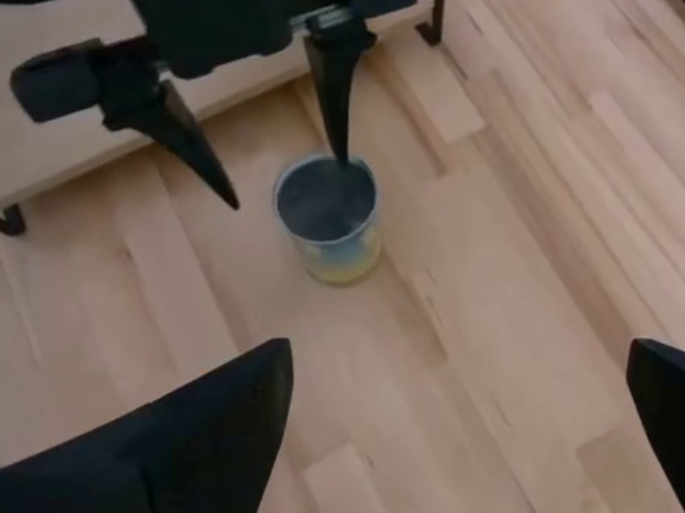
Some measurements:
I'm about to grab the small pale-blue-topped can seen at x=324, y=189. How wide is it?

Around 61 mm across.

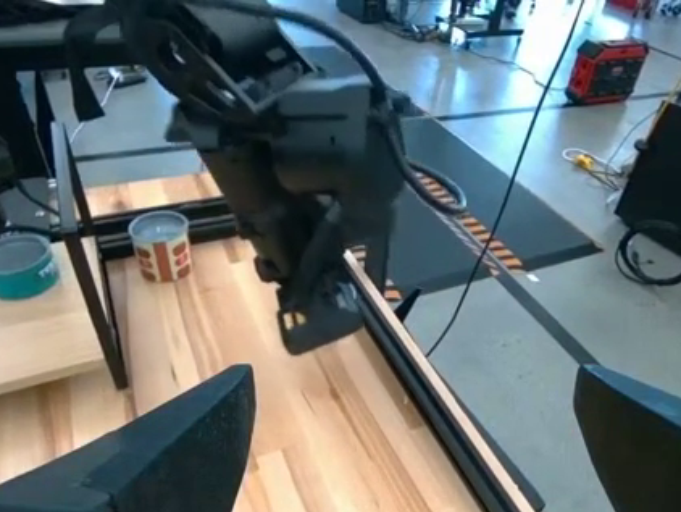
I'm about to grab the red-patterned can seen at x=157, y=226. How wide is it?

Around 57 mm across.

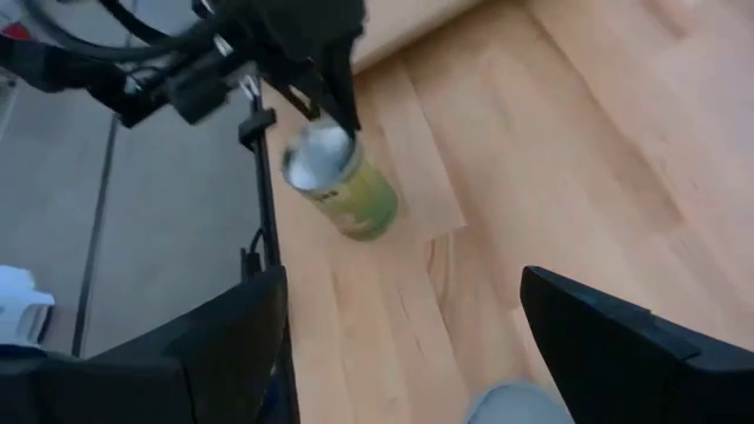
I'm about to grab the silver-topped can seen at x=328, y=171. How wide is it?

Around 55 mm across.

